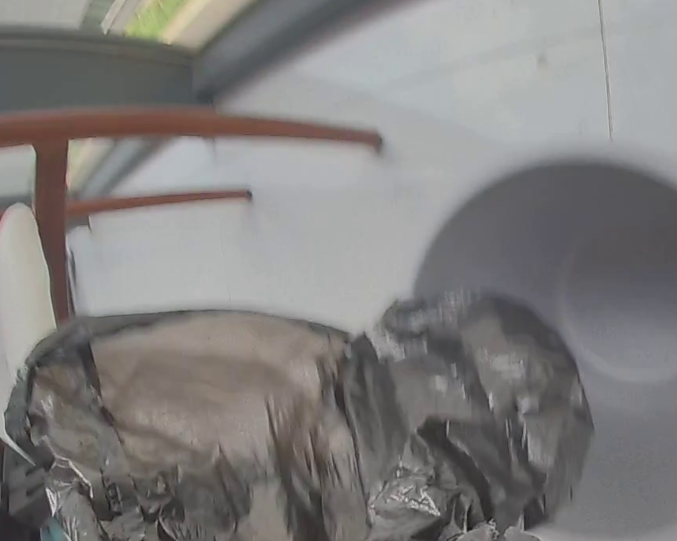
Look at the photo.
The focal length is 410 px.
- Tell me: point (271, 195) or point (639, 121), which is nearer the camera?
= point (639, 121)
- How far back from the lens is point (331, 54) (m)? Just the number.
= 0.597
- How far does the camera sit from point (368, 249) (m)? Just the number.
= 0.578
